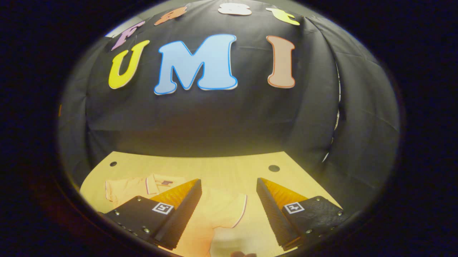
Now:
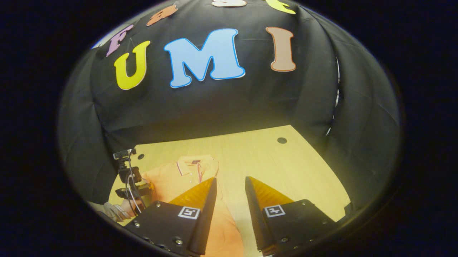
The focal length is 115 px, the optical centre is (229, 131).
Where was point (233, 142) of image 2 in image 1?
[214, 166]
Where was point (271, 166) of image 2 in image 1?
[257, 200]
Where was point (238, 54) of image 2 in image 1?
[232, 63]
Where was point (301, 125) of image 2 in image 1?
[296, 151]
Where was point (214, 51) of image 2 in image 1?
[206, 57]
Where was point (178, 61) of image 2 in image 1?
[168, 65]
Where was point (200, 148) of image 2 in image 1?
[174, 168]
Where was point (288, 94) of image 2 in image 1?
[285, 114]
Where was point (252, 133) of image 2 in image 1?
[238, 157]
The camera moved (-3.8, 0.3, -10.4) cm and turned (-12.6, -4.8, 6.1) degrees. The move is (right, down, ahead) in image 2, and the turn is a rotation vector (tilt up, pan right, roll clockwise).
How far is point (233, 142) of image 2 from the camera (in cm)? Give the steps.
In image 1: (214, 166)
Lens distortion: too large to triangulate
Estimated depth ≈ 64.7 cm
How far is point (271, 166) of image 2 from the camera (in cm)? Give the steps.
In image 1: (257, 200)
Lens distortion: too large to triangulate
Estimated depth ≈ 45.0 cm
